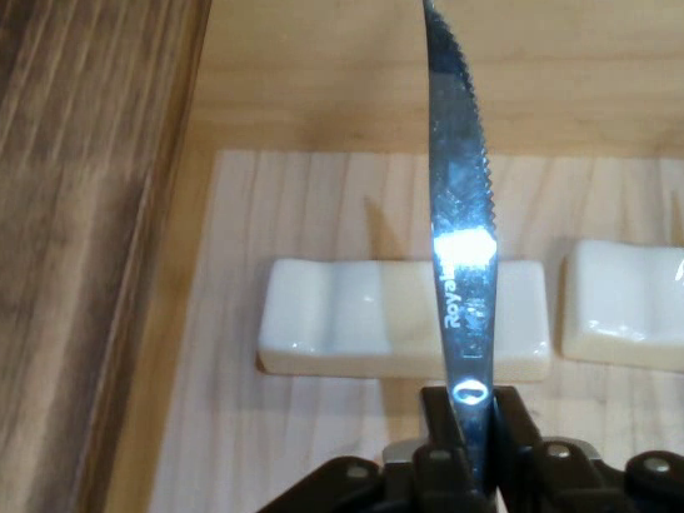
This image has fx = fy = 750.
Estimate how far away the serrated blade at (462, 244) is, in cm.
17.3
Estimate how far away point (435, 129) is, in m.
0.18
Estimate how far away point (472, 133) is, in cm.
17.5
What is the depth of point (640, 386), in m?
0.28
